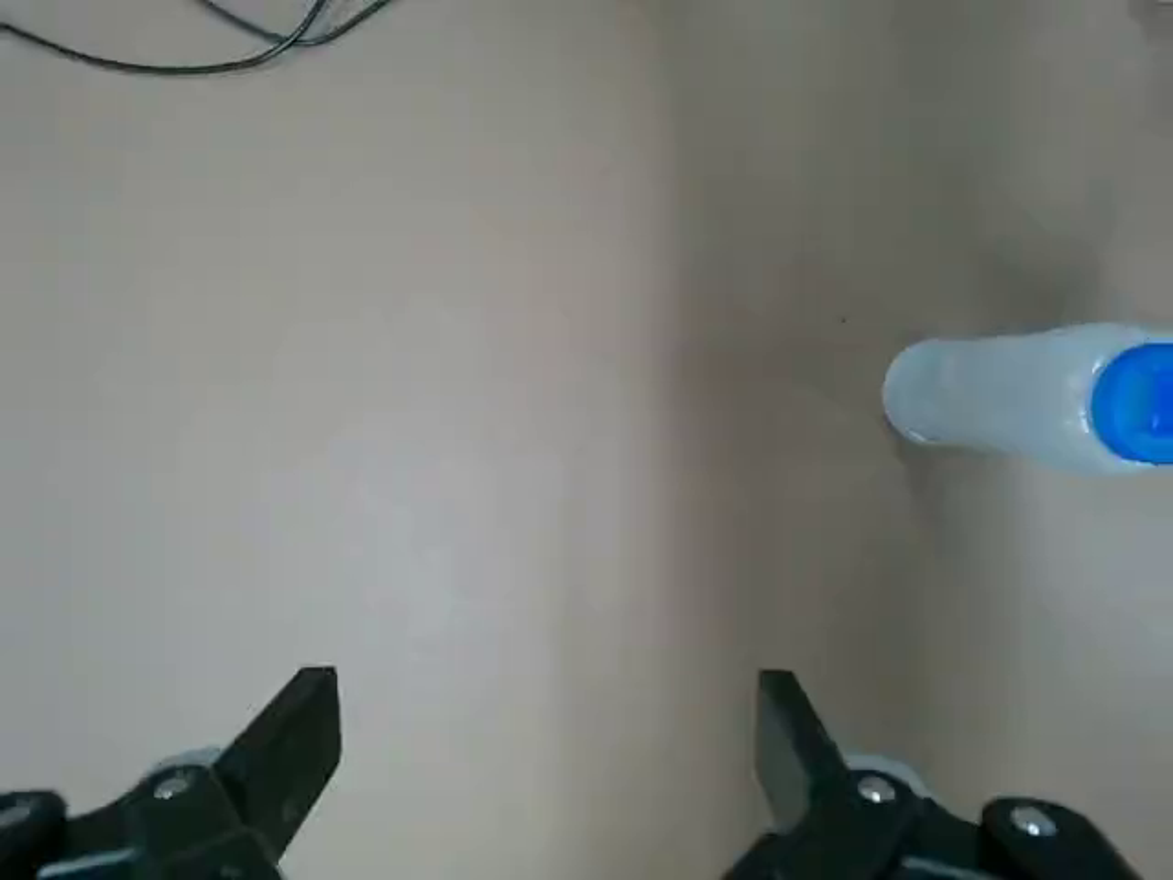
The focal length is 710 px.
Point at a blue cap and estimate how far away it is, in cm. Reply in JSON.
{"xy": [1133, 385], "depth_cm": 34.9}
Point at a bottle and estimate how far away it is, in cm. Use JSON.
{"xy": [1076, 398], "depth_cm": 37.2}
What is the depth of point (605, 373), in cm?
58.8
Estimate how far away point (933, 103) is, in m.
0.572
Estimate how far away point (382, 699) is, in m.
0.610
